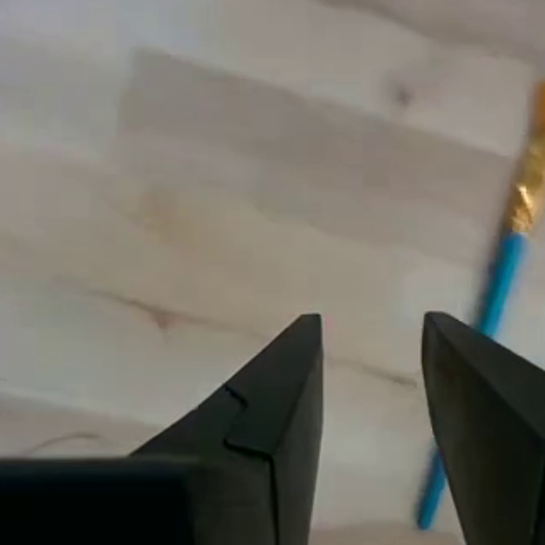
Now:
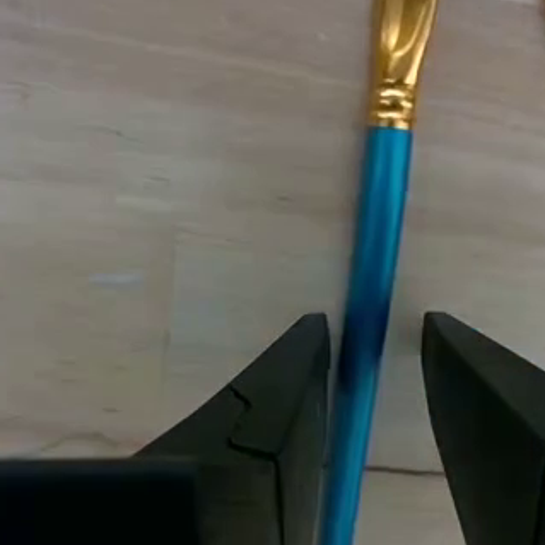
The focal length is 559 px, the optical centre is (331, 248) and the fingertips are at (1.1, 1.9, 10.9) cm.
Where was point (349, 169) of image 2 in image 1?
[492, 247]
